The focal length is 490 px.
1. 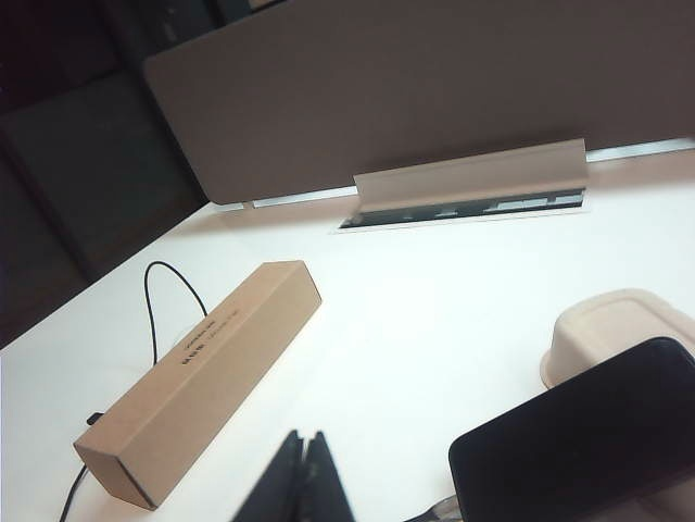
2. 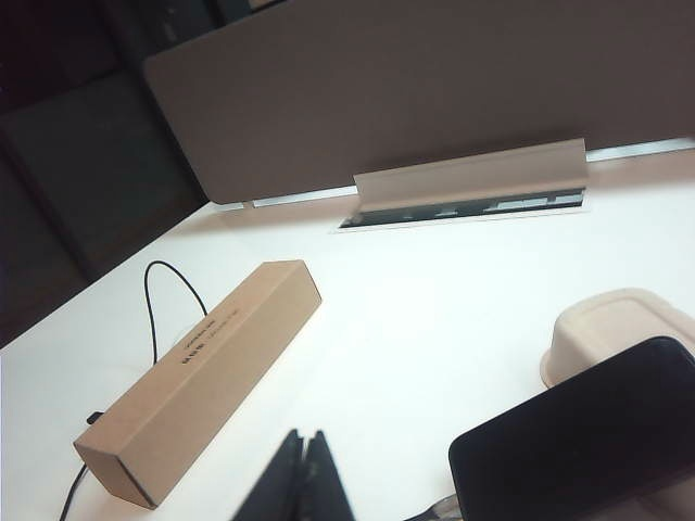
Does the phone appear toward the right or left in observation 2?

Right

